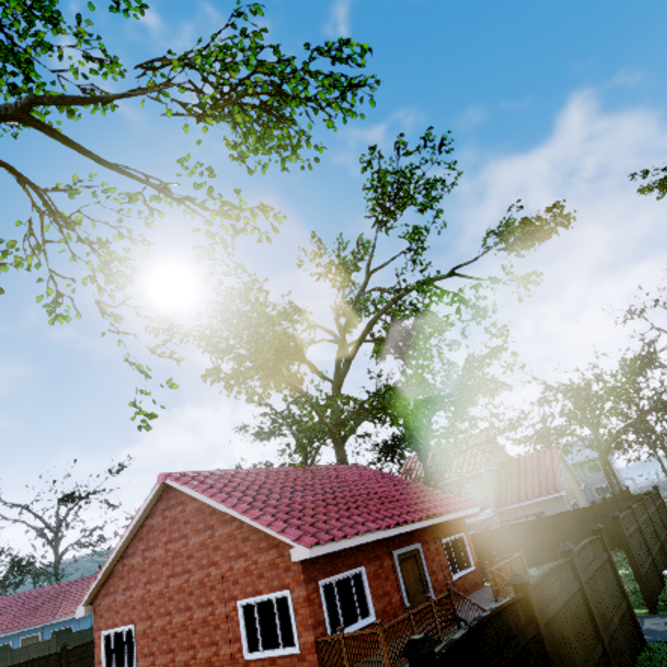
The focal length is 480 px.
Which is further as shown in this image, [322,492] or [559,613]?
[322,492]

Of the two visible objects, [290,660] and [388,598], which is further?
[388,598]

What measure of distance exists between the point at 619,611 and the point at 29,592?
194ft

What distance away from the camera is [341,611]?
12.5m

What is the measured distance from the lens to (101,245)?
1511 centimetres

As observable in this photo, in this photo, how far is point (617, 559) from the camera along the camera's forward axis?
20200 mm

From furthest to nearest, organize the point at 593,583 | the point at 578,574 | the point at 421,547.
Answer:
1. the point at 421,547
2. the point at 593,583
3. the point at 578,574

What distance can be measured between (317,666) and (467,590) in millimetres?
8368

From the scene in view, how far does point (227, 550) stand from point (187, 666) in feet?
11.6

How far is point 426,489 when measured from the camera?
2034cm

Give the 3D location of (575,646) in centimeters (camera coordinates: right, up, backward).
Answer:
(387, -498, -731)

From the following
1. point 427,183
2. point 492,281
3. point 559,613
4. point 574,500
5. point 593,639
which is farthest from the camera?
point 574,500

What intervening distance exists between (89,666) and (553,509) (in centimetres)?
2919

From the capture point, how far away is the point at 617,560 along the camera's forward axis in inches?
808

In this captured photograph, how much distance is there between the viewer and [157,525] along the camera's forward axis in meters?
16.1

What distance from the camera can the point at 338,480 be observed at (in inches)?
743

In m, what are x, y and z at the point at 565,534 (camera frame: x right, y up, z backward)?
(12.31, -10.65, -24.43)

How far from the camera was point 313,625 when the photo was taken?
1161 cm

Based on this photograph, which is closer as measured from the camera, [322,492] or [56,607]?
[322,492]

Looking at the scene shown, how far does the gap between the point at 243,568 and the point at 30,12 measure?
20.0m

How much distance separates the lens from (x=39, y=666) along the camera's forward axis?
21.2 metres

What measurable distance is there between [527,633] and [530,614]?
0.38m

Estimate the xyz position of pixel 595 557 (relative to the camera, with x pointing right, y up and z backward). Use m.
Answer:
(5.75, -4.90, -10.05)
